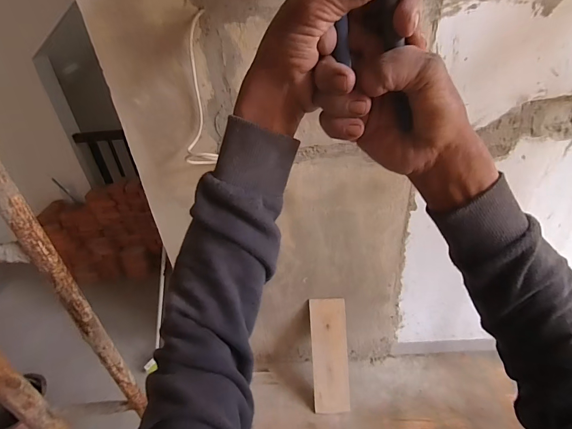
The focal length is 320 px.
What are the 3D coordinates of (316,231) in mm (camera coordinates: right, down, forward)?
(114, 63, 1188)

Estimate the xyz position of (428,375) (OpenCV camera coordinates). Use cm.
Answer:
(63.2, 71.4, 143.3)

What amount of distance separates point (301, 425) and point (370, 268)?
693 millimetres

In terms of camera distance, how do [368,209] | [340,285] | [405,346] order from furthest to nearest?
[405,346] → [340,285] → [368,209]

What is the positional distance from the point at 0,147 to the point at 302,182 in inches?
67.92

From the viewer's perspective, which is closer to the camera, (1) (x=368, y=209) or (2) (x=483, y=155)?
(2) (x=483, y=155)

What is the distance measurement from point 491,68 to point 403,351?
3.948 feet

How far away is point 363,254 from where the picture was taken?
125.1 cm

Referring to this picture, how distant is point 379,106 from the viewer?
10.23 inches

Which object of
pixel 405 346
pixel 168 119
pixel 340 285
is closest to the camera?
pixel 168 119

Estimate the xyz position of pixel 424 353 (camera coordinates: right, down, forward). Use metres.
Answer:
(0.635, 0.638, 1.478)

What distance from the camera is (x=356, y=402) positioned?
139.5 centimetres

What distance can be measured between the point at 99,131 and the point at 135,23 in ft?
4.629

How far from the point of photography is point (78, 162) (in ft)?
6.605

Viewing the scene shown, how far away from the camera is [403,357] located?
1.503 metres

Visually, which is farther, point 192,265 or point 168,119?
point 168,119

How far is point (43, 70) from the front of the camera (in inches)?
69.40

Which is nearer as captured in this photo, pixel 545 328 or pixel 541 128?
pixel 545 328

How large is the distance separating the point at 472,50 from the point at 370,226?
61.2 centimetres

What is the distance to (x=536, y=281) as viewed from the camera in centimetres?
25.8

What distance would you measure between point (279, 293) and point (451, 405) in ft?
2.760

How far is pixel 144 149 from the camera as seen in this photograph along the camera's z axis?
3.370ft

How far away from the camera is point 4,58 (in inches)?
63.74
